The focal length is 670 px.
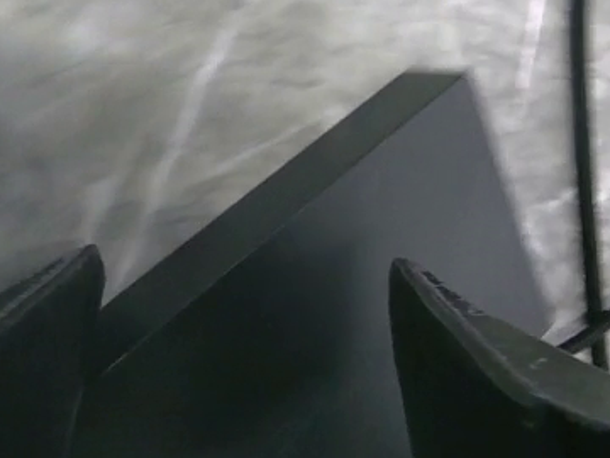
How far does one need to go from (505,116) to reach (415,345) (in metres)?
0.133

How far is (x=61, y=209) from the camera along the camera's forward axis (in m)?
0.151

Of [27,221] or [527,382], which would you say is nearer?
[527,382]

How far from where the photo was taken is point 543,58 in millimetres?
241

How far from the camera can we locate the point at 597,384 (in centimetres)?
8.3

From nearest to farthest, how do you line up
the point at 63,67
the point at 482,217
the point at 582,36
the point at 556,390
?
1. the point at 556,390
2. the point at 63,67
3. the point at 482,217
4. the point at 582,36

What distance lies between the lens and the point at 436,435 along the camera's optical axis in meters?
0.113

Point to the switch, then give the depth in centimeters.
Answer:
(305, 341), 16.8 centimeters

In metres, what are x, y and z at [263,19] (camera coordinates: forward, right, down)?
(0.171, -0.011, -0.055)

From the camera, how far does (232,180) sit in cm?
17.6

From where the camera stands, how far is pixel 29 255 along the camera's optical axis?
0.488ft

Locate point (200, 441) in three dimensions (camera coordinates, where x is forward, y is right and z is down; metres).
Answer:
(0.156, -0.024, 0.049)

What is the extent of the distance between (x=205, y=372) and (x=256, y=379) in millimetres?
14

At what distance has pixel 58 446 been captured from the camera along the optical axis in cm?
12.5

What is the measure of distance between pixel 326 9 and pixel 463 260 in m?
0.082

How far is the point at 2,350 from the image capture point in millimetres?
97

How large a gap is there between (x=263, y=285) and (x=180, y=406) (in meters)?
0.033

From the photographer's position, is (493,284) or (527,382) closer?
(527,382)
